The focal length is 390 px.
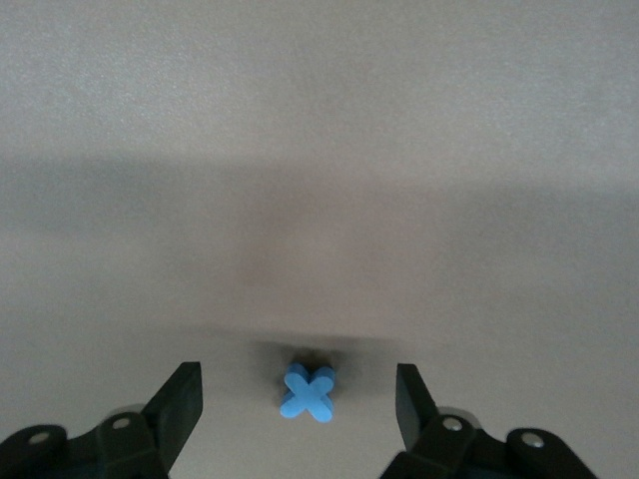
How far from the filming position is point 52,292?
0.175 meters

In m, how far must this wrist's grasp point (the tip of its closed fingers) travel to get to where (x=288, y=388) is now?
0.019

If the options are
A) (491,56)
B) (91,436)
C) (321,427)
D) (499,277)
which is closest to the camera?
(91,436)

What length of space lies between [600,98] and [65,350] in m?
0.253

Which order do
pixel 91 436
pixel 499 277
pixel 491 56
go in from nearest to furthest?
pixel 91 436, pixel 491 56, pixel 499 277

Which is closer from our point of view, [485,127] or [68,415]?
[485,127]

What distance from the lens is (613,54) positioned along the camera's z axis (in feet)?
0.464

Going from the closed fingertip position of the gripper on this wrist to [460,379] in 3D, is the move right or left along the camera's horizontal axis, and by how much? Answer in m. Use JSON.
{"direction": "right", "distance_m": 0.074}

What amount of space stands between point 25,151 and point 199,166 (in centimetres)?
7.4

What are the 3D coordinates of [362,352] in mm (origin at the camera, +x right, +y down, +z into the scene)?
(18, 49, 175)

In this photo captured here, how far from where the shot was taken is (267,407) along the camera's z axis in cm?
18.4

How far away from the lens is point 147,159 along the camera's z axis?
0.159 meters

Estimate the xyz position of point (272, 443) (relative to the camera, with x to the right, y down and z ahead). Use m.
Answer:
(-0.025, 0.098, 0.189)

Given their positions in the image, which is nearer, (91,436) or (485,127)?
(91,436)

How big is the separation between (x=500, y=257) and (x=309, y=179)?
0.284 feet

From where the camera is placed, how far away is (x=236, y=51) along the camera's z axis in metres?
0.147

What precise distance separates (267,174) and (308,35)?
55 mm

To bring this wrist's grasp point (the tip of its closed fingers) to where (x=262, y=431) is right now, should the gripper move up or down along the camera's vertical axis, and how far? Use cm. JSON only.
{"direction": "down", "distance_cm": 2.9}

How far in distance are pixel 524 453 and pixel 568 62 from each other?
0.444 feet

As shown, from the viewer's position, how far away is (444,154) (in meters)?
0.153

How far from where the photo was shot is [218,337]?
17.7cm

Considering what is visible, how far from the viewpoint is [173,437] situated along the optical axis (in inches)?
4.96

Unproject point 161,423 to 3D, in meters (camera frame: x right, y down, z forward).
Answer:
(-0.049, 0.055, 0.117)

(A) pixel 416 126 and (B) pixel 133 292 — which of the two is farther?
(B) pixel 133 292

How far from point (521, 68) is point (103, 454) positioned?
18.1 centimetres

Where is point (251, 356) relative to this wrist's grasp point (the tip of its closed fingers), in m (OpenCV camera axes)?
(-0.023, -0.010, 0.014)

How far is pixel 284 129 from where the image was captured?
154mm
